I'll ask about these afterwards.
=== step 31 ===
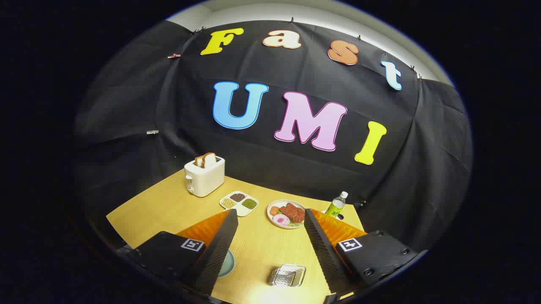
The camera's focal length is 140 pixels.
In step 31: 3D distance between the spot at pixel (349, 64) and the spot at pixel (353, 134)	498 millimetres
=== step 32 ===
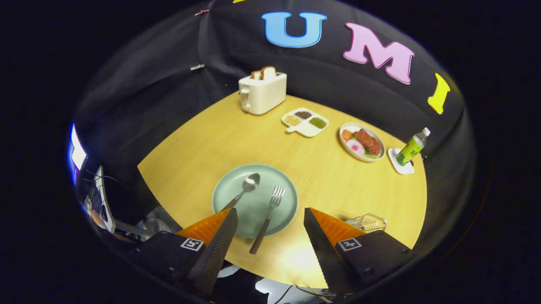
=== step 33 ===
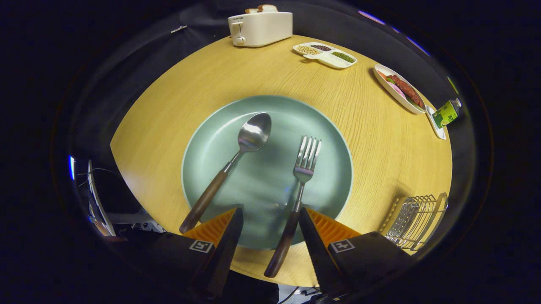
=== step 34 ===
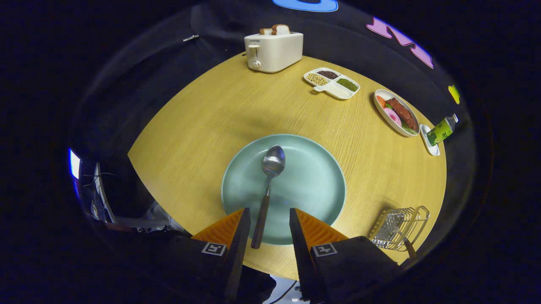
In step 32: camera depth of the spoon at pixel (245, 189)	327 millimetres
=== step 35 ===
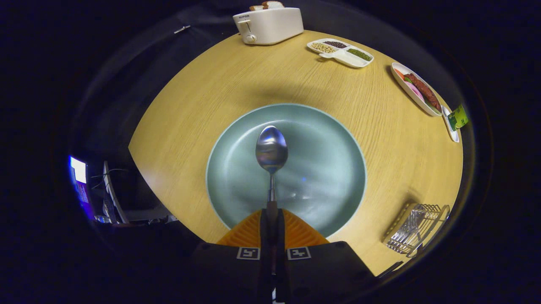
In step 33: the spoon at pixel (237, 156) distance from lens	165 millimetres
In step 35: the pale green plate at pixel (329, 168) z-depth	166 millimetres
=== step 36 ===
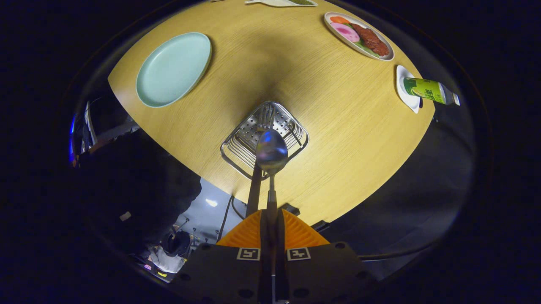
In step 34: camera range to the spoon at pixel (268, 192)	217 millimetres
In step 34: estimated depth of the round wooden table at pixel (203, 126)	294 millimetres
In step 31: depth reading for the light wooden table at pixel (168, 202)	486 millimetres
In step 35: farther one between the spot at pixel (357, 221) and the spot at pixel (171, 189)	the spot at pixel (171, 189)
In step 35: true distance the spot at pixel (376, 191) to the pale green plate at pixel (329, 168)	88 millimetres
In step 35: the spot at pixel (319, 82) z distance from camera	210 millimetres
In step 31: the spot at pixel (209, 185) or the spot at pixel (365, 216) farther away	the spot at pixel (365, 216)
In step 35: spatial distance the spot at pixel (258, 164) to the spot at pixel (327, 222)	125 millimetres
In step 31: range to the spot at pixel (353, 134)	684 millimetres
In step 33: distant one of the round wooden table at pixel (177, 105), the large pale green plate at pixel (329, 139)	the round wooden table
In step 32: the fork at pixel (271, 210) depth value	296 millimetres
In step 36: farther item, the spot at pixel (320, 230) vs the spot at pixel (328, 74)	the spot at pixel (320, 230)
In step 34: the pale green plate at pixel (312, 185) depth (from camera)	225 millimetres
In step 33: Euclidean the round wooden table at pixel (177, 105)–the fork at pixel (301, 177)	282 millimetres
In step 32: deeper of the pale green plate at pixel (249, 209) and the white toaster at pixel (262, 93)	the white toaster
